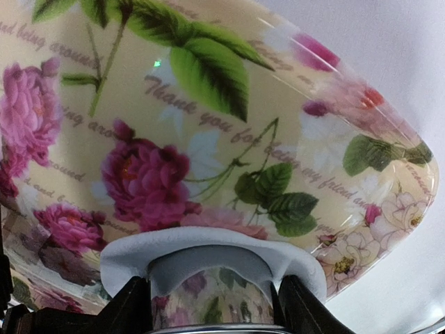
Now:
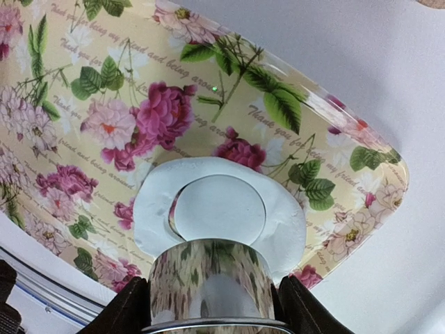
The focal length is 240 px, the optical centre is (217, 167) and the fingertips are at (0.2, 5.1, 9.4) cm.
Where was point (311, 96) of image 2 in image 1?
[263, 42]
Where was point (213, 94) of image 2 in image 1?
[82, 67]
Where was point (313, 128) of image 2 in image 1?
[274, 108]
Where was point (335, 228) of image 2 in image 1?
[319, 255]
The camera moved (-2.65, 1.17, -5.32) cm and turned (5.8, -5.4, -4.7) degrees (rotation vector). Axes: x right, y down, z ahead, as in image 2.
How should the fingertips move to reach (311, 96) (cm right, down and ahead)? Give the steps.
In image 1: (263, 42)
Lens distortion: noticeable, but triangulation still works here
Corrected for the turn = (263, 42) rotated by (-5.8, 5.4, 4.7) degrees = (293, 74)
Disparity in y = 74 - 96 = -22 px
Pixels from centre = 74 - 167 = -93 px
Depth = (focal length * move down - pixels from centre * move ahead) / disparity = (240 * 1.17 - (-93) * (-5.32)) / (-22) = (280.8 - 494.76) / (-22) = -213.96 / (-22) = 9.7 cm
Right of the camera ≈ 4.1 cm
Down from the camera ≈ -3.1 cm
Offset = (right, down, depth) - fingertips = (4.1, -3.1, 9.7) - (0.2, 5.1, 9.4) = (3.9, -8.2, 0.3) cm
Between the fingers? no
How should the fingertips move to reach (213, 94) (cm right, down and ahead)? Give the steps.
In image 1: (82, 67)
Lens distortion: too large to triangulate
Depth by eye ≈ 11.2 cm
Right of the camera = (x - centre x) * depth / focal length = (213 - 217) * 11.2 / 240 = -0.2 cm
Down from the camera = (y - centre y) * depth / focal length = (94 - 167) * 11.2 / 240 = -3.4 cm
Offset = (right, down, depth) - fingertips = (-0.2, -3.4, 11.2) - (0.2, 5.1, 9.4) = (-0.4, -8.5, 1.8) cm
Between the fingers? no
